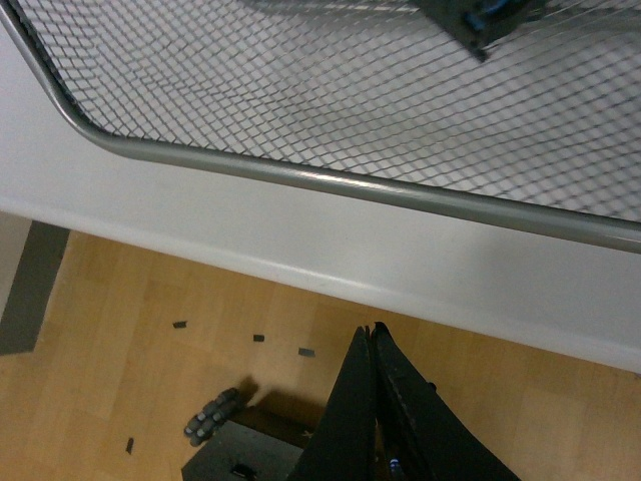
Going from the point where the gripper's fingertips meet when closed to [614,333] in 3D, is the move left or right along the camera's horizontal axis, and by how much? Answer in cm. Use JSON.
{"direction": "right", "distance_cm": 12.1}

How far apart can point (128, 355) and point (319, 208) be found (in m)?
0.99

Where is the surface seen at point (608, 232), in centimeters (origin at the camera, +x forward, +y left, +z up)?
(9.4, -6.9, 0.3)

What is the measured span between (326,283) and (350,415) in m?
0.14

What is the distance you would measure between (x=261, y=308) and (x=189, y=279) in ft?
0.68

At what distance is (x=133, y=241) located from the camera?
0.25 metres

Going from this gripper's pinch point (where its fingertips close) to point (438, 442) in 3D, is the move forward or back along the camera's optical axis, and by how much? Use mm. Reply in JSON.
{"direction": "back", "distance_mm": 37}

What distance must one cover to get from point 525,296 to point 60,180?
29.4 centimetres

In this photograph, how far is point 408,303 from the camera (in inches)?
7.81

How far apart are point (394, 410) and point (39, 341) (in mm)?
1309

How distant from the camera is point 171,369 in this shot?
0.99 metres

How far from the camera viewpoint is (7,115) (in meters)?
0.29

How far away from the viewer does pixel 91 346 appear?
1.05 meters

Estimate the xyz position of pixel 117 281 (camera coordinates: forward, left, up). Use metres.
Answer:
(1.049, 0.538, -0.095)

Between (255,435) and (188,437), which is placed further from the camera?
(188,437)

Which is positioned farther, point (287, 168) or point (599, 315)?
point (599, 315)

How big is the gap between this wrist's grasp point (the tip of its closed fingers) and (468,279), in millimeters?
111

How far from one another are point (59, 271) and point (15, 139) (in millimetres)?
967

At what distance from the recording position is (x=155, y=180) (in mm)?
248

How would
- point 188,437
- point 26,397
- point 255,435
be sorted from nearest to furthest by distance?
point 255,435, point 188,437, point 26,397

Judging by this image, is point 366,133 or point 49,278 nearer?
point 366,133

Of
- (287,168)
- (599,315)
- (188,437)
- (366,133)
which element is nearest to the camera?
(287,168)

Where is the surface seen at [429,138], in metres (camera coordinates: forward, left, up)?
(0.203, -0.055, 0.054)

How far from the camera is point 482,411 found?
0.82 metres

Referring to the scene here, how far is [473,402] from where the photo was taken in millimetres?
829

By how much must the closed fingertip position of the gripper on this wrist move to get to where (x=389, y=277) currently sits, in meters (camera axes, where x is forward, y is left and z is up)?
(0.102, -0.027, 0.006)

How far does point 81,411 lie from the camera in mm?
1038
